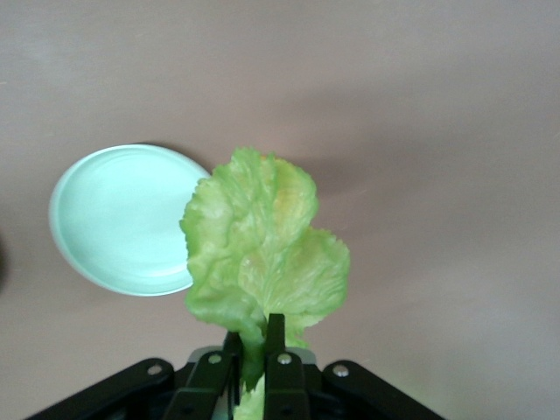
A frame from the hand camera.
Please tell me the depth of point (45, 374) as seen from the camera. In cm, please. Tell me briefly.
49.8 centimetres from the camera.
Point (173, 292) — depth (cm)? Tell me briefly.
Close to 47.4 centimetres.
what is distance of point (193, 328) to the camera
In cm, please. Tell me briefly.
50.3 centimetres, roughly.
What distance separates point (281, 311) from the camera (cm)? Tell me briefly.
16.6 centimetres or so.
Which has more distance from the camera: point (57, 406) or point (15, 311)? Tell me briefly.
Point (15, 311) lies farther out.
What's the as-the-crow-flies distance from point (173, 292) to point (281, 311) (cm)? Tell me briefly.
Looks like 34.9 centimetres.
